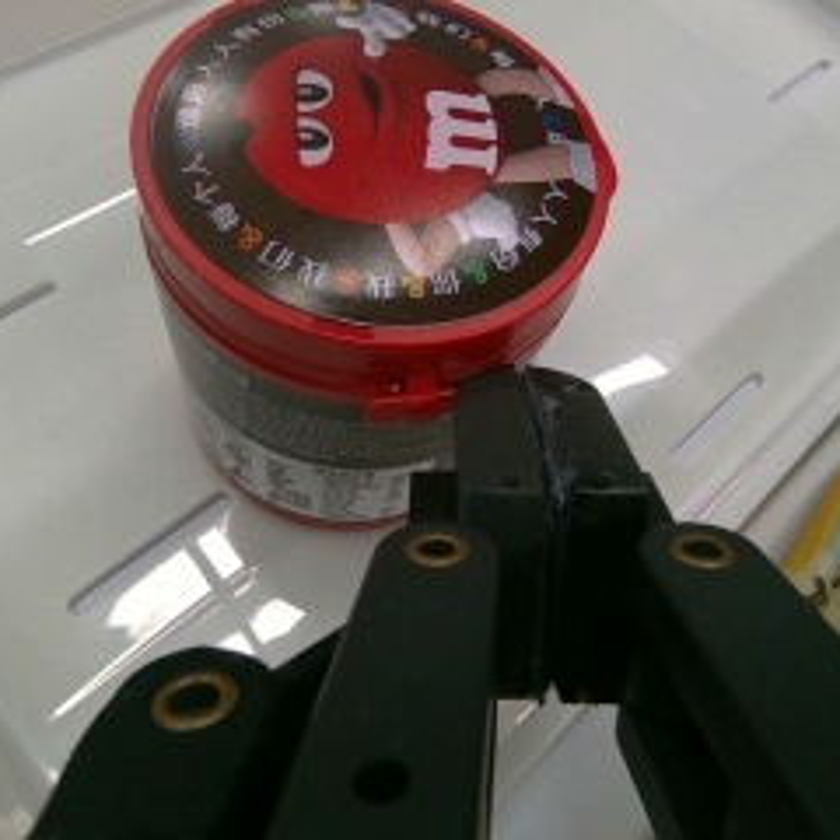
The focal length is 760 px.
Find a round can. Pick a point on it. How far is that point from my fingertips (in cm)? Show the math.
Where the fingertips would meet: pixel (512, 433), depth ≈ 11.2 cm
Round can: pixel (376, 166), depth ≈ 10.0 cm
Forward = object depth − fingertip depth = 10.0 − 11.2 = -1.2 cm
Right of the fingertips ≈ -1.9 cm
Down from the fingertips ≈ -3.6 cm
Straight-line distance = √(forward² + right² + down²) = √((-1.2)² + (-1.9)² + (-3.6)²) = 4.2 cm
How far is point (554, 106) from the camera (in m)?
0.104
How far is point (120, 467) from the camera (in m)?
0.156
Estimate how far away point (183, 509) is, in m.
0.154
